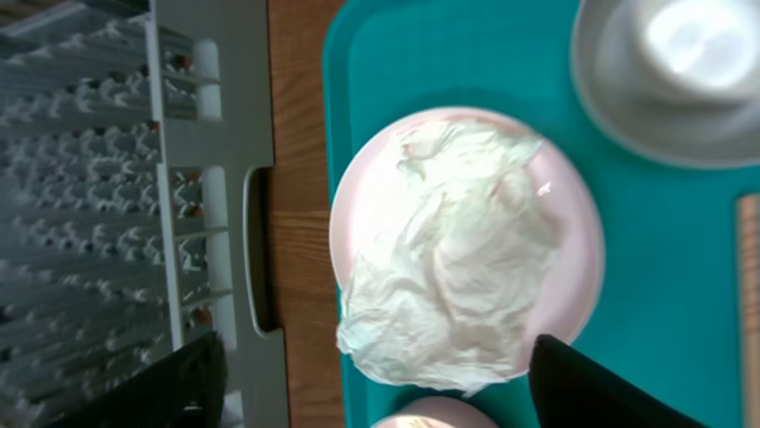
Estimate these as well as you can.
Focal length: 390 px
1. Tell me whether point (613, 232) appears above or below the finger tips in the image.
Point (613, 232) appears above the finger tips in the image.
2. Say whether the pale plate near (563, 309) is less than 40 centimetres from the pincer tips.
Yep
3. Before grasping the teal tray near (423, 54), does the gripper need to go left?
Nope
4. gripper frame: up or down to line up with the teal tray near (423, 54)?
In the gripper's frame, pointing straight at the teal tray near (423, 54) requires the gripper to move up.
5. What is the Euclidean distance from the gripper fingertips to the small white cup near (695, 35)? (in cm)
Distance from the claw tips to the small white cup near (695, 35) is estimated at 23.5 centimetres.
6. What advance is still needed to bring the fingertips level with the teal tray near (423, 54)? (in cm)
Ignoring sideways offset, the teal tray near (423, 54) is ahead of the fingertips along the gripper's axis by 22.3 centimetres.
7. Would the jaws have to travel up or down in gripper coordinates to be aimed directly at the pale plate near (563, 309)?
In the gripper's own frame, the vertical direction toward the pale plate near (563, 309) is down.
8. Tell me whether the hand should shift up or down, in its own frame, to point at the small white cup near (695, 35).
For pointing at the small white cup near (695, 35), the required vertical shift in the end effector's frame is up.
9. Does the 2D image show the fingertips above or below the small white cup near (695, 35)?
The fingertips appear below the small white cup near (695, 35) in the 2D image.
